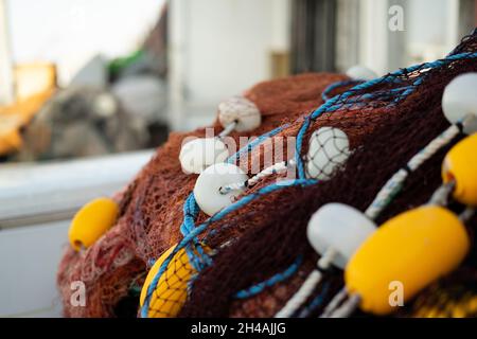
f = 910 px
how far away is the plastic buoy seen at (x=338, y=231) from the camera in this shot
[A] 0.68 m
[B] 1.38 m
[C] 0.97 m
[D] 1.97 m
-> [B]
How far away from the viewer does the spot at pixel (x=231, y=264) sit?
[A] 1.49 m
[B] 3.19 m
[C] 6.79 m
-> [A]
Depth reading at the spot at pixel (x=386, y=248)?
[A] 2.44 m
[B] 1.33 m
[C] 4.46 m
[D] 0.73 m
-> [B]
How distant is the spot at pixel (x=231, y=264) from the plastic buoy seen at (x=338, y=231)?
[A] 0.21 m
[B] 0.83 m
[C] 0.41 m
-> [A]
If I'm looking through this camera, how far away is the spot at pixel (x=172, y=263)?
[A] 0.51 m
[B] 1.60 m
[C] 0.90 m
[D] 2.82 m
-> [B]
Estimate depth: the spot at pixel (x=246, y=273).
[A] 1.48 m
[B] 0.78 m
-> [A]
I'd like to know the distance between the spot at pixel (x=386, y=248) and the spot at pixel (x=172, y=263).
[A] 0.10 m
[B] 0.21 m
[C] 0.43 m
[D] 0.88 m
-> [C]
